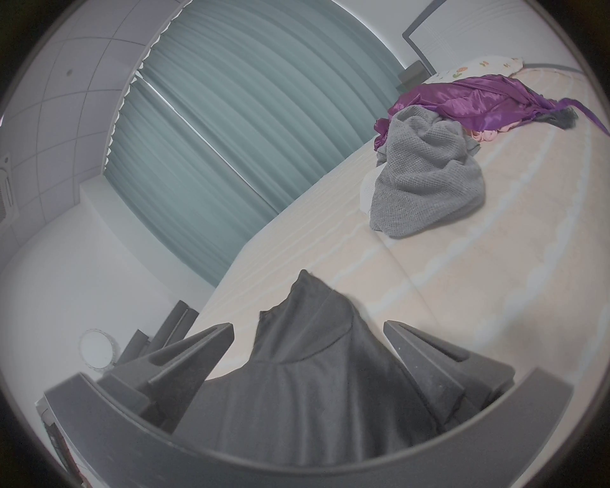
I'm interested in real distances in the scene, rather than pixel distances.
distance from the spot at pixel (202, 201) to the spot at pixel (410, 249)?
75.7 inches.
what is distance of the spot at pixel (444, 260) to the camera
5.1 inches.
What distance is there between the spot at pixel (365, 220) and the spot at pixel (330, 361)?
9.0 inches.
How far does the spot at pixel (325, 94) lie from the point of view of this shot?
40.2 inches.
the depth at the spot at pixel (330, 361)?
5.6 inches.
